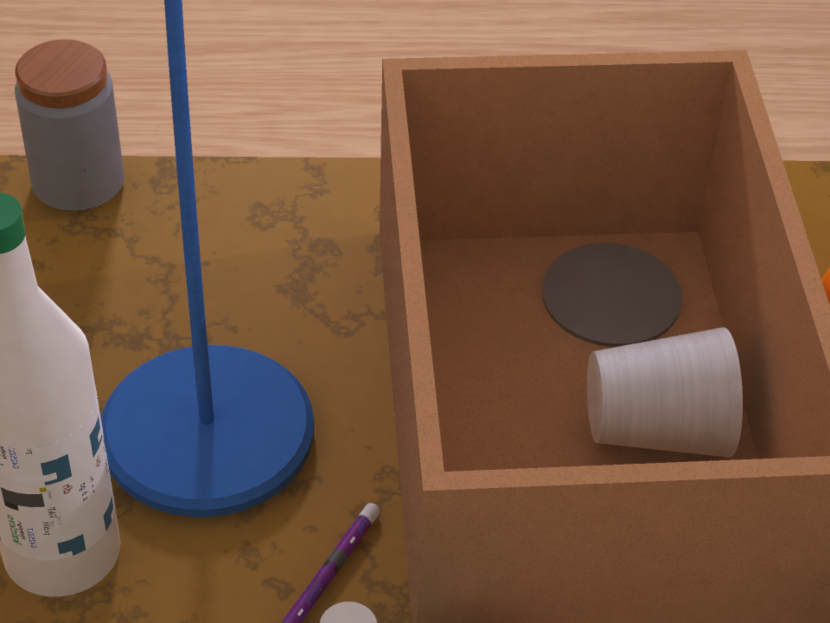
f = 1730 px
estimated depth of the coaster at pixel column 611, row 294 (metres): 1.29
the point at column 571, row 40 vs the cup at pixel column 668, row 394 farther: point at column 571, row 40
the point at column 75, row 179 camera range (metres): 1.32
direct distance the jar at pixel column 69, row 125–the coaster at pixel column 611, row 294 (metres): 0.42
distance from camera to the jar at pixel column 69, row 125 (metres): 1.28
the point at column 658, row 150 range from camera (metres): 1.28
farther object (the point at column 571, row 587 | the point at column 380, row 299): point at column 380, row 299
